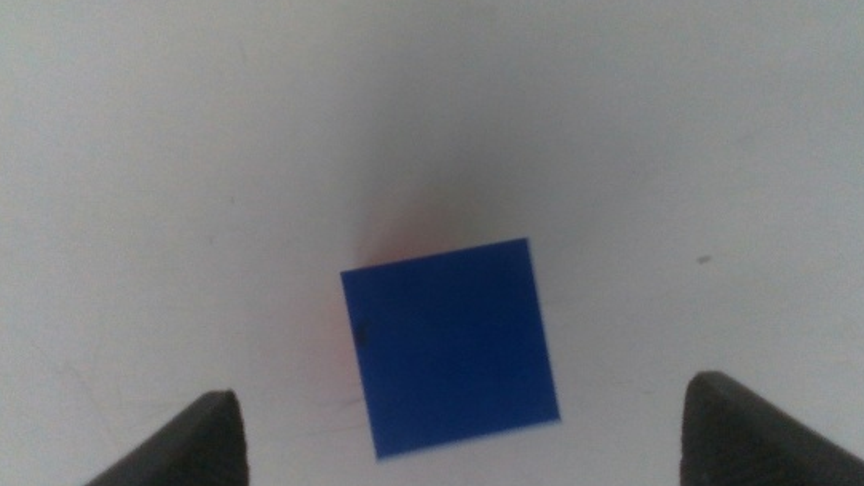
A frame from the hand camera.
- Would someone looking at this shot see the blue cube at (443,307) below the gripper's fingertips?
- No.
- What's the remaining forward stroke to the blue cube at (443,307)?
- Close to 91 millimetres.
